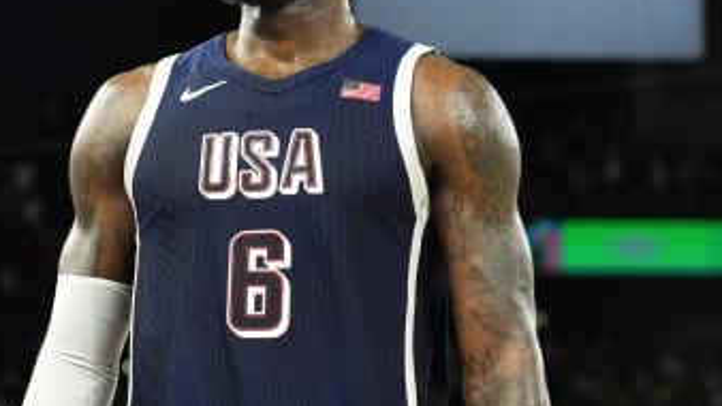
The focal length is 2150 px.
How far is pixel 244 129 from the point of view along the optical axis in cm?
368

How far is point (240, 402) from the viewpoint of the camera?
3.56 metres

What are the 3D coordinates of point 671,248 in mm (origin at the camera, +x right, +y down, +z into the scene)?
(4056, 598, 28146)

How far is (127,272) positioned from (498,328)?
0.69m

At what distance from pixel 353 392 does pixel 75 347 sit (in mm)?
548

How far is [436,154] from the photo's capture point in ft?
11.9

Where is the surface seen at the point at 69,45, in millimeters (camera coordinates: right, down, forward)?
(-4067, -2189, 29834)

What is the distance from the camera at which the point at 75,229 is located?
381 cm

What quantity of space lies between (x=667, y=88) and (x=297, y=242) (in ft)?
91.3

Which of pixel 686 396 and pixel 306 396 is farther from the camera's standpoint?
pixel 686 396

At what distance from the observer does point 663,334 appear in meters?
30.0

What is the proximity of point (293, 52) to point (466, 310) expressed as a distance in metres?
0.57

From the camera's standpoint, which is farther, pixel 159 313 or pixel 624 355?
pixel 624 355

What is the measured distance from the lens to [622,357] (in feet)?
92.7

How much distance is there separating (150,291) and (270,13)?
549 millimetres

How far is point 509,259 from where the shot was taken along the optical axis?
3.66 m

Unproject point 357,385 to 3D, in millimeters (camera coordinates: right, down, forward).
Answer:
(-5, 302, 3561)

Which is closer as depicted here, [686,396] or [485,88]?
[485,88]

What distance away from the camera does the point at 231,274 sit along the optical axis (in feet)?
11.8

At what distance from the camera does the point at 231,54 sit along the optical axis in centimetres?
385

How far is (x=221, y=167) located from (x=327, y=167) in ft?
0.61
